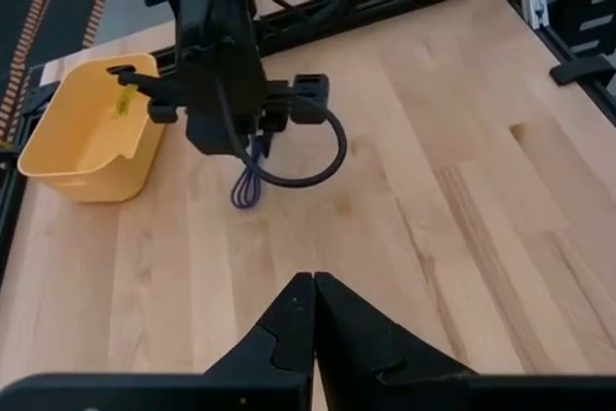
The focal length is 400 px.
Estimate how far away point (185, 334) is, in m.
0.402
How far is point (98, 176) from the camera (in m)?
0.464
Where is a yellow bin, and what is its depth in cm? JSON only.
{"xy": [88, 153], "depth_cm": 57.8}
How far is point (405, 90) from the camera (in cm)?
49.2
